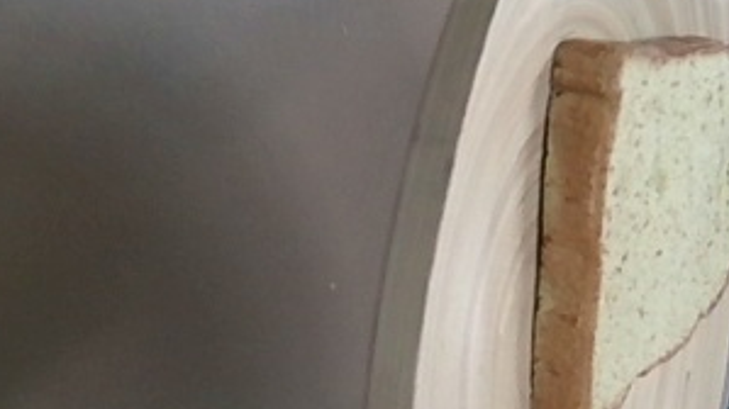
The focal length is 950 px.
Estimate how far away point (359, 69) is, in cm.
45.3
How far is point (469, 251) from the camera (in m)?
0.206
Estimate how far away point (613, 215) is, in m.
0.244
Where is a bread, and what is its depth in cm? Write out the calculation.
Location: (657, 225)
Edges: (639, 377), (661, 40)
Size in the image = √((661 - 639)² + (377 - 40)²) = 338 px
Real size ≈ 9.9 cm
Distance from the camera = focal length · real size / size in the image = 950 · 9.9 / 338 = 27.8 cm
